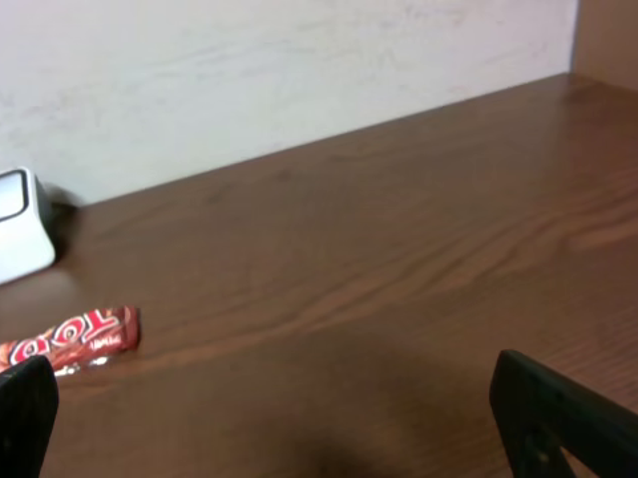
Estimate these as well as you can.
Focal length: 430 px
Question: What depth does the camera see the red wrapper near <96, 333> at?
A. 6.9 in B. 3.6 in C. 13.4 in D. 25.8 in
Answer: C

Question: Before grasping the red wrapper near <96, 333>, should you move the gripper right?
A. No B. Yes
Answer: A

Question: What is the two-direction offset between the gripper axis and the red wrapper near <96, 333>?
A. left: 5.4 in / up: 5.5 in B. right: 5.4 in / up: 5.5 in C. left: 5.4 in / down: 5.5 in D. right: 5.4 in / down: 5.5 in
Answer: C

